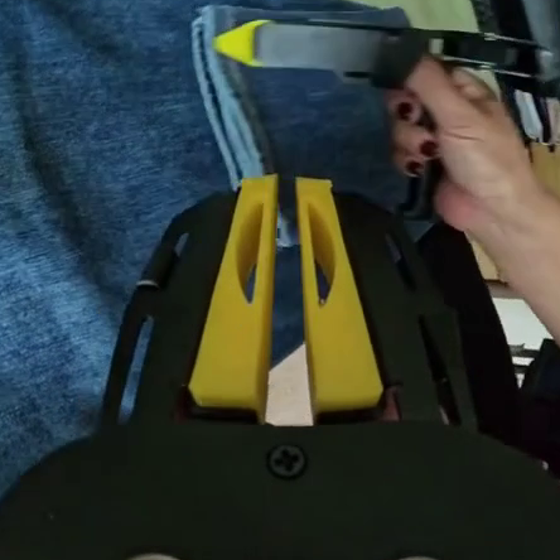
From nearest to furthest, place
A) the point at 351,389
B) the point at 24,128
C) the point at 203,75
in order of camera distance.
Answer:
the point at 351,389 → the point at 24,128 → the point at 203,75

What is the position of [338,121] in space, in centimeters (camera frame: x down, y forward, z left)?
(-13.5, 28.2, -5.1)

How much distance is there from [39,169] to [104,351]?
0.101m

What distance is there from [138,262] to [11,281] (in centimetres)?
7.0

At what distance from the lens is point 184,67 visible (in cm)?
20.2

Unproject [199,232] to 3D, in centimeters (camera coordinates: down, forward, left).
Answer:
(-1.3, 9.9, 2.3)

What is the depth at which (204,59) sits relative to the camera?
20.7cm

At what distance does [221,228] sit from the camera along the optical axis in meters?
0.100

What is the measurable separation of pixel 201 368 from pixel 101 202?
0.470 feet

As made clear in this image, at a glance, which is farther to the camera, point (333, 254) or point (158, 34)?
point (158, 34)

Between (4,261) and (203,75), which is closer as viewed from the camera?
(4,261)

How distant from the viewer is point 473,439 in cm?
5.5

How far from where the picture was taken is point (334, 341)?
0.078m

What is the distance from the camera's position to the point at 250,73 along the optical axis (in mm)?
227

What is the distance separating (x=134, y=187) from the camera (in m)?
0.189

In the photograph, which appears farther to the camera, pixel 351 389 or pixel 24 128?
pixel 24 128

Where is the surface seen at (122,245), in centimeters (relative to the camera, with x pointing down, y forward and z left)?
(-1.6, 18.6, 8.7)

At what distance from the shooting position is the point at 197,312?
82 mm

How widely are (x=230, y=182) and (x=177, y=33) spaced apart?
0.111m

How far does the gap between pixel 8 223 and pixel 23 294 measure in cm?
3.6

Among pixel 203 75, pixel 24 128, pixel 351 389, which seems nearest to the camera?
pixel 351 389

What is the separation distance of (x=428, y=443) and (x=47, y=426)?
192 millimetres

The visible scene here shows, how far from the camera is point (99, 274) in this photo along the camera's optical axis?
0.574ft
